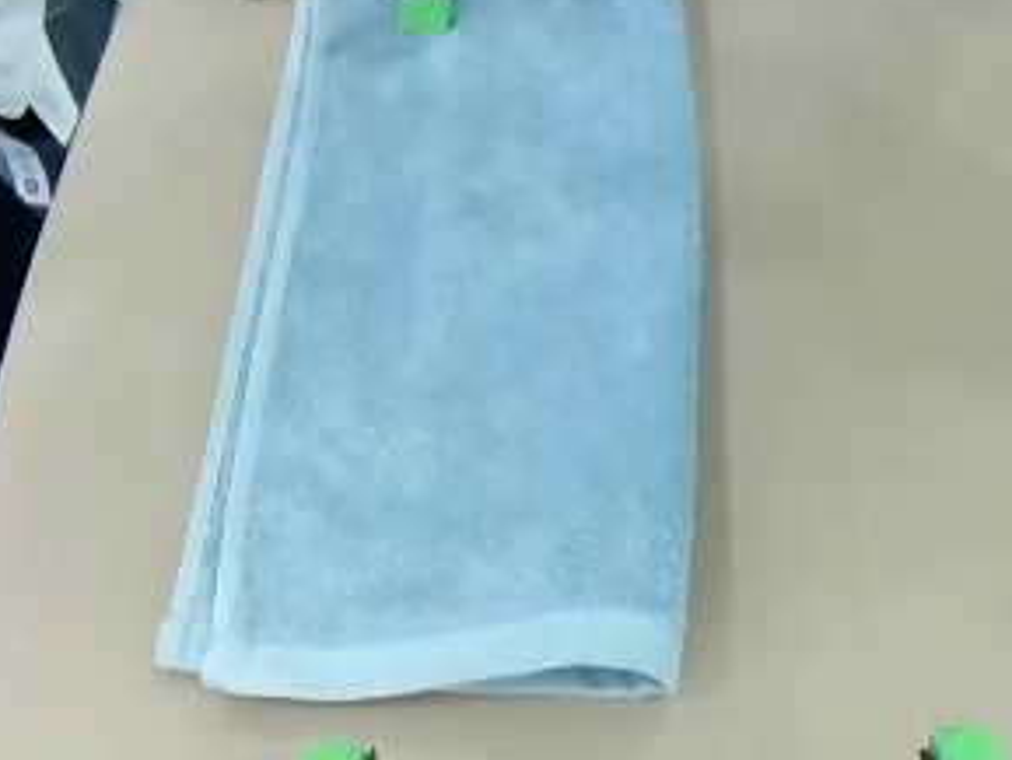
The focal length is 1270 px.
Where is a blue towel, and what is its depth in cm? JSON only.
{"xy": [449, 464], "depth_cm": 43.1}
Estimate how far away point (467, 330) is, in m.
0.455
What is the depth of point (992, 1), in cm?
52.6
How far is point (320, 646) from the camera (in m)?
0.405
